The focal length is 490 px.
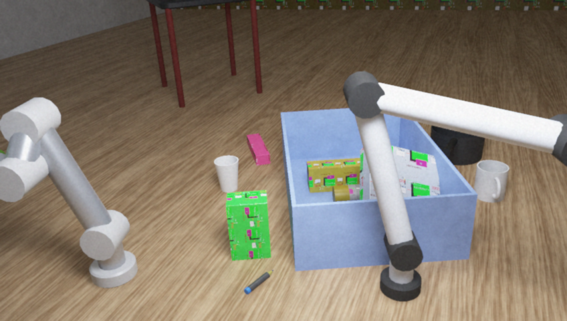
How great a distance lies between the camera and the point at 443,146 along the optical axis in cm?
155.1

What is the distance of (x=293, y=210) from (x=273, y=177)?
502 mm

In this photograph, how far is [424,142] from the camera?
53.78 inches

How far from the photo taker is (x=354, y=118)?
62.78 inches

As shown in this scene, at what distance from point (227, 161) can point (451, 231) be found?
694 mm

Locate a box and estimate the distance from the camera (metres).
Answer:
(258, 149), 1.656 metres

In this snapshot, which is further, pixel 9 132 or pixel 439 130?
pixel 439 130

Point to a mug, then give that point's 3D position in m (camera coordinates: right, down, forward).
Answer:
(491, 182), at (0.560, 0.059, 1.317)

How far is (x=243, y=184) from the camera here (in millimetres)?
1511

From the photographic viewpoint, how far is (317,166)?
1.410m

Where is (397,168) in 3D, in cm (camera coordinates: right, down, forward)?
(28.9, 1.9, 123.5)

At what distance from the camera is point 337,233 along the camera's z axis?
1075mm

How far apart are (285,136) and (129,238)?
508 mm

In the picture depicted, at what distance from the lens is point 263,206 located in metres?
1.102

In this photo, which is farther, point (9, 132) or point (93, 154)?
point (93, 154)

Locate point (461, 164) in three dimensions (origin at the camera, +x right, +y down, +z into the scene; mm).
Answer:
(566, 12, 1550)

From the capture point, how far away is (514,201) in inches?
52.70

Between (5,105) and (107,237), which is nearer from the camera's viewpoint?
(107,237)

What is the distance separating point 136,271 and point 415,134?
86.3 centimetres
